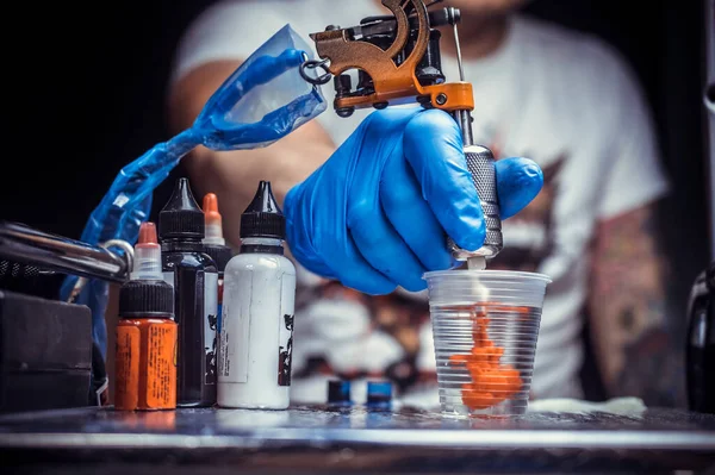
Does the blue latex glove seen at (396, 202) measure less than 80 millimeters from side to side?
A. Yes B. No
B
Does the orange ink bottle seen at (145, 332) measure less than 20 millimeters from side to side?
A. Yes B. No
B
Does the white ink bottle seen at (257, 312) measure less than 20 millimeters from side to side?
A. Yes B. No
B
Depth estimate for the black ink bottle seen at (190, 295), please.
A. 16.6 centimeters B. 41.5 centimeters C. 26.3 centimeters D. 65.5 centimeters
D
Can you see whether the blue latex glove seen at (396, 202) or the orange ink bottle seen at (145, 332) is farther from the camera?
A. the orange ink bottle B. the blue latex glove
B
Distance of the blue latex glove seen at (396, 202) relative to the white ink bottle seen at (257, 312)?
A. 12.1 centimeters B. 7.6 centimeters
A
